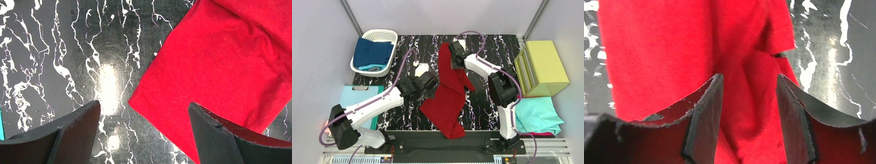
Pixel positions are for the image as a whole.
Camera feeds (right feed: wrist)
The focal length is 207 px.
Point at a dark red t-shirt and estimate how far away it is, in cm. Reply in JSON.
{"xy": [659, 29], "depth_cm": 16.5}
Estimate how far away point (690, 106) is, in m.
0.088
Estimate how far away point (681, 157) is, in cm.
6.3
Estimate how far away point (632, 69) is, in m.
0.171
